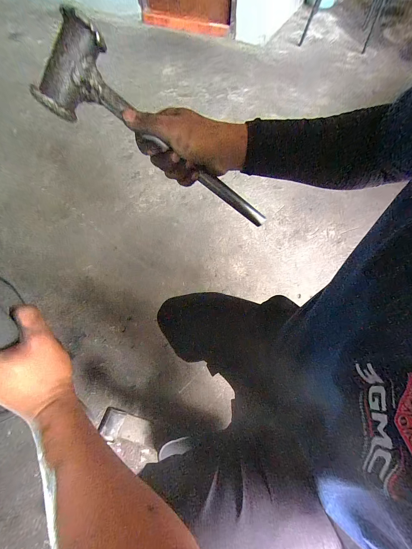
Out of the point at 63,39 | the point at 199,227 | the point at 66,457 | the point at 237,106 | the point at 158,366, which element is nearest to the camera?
the point at 66,457

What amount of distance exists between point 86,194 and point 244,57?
1.771 m

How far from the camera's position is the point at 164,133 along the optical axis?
0.293 metres

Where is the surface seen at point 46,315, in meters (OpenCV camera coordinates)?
(-0.633, 0.168, 0.869)

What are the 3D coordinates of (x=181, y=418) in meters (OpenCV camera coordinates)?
(-0.080, 0.456, 0.679)

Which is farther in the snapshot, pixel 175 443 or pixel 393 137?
pixel 175 443

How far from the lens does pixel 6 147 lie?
120.7 centimetres

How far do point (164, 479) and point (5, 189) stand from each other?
1.472 metres

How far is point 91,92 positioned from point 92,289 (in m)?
0.780

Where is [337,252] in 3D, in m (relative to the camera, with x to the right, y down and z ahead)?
(0.587, -0.088, 1.053)

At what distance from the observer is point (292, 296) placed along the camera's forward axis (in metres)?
0.947

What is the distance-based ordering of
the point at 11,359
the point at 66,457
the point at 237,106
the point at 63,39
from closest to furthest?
the point at 66,457 → the point at 11,359 → the point at 63,39 → the point at 237,106

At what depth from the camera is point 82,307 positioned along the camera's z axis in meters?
0.889

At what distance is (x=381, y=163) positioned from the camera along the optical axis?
1.180 feet

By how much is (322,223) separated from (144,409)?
111.1 cm

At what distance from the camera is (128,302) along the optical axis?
90.8cm

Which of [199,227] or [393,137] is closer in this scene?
[393,137]

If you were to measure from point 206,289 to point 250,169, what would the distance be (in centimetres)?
61.7

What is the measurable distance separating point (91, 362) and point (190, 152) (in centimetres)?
78.0

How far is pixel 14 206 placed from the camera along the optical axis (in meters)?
1.122

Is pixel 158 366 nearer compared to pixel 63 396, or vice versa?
pixel 63 396

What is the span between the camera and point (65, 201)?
3.793 ft

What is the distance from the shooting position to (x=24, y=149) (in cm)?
121.4
